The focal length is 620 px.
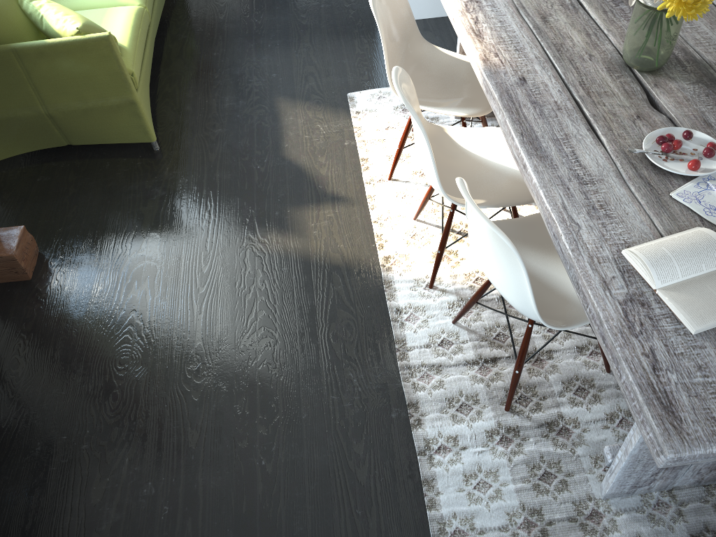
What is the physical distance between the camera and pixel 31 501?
1.93 meters

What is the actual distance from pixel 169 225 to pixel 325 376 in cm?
107

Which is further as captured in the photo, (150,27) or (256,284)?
(150,27)

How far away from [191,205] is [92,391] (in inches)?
38.1

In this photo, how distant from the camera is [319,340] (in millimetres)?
2276

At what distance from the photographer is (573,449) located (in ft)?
6.35

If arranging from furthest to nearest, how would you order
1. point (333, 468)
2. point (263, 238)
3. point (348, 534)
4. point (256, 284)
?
1. point (263, 238)
2. point (256, 284)
3. point (333, 468)
4. point (348, 534)

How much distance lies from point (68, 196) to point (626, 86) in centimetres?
240

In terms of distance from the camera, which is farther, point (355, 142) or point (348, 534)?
point (355, 142)

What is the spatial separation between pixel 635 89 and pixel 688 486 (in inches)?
47.1

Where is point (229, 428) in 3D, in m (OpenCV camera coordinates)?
(-0.43, 0.53, 2.06)

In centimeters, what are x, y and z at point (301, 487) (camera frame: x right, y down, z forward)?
(-17, 67, 191)

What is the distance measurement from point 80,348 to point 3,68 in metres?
1.34

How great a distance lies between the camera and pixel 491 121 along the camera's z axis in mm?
3100

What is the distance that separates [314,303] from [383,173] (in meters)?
0.81

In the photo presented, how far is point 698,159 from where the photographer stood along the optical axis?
1.58m

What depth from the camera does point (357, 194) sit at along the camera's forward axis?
280 cm

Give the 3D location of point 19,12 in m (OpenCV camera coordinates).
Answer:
(-1.52, -1.15, 2.78)

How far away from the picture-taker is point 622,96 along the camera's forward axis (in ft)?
6.07

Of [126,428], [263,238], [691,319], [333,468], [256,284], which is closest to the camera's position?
[691,319]

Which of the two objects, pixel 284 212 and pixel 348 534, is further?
pixel 284 212

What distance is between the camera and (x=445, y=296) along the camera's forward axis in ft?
7.78

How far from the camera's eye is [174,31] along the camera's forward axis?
155 inches
